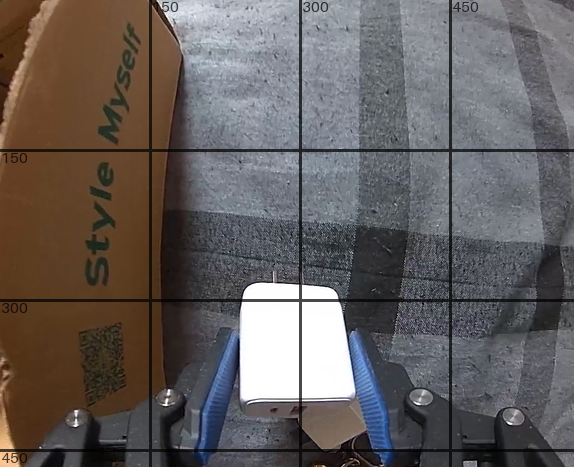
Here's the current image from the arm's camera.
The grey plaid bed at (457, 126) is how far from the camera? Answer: Around 160 mm
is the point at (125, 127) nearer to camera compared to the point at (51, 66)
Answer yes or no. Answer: No
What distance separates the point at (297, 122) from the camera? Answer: Around 172 mm
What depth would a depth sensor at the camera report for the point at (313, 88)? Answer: Around 173 mm
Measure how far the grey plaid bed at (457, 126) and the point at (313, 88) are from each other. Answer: Around 87 mm
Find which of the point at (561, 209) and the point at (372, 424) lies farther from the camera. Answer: The point at (561, 209)
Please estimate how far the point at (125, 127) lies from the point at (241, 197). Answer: Around 72 mm
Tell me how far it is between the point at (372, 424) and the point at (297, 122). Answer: Around 151 mm
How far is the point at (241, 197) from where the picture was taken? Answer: Around 172 mm
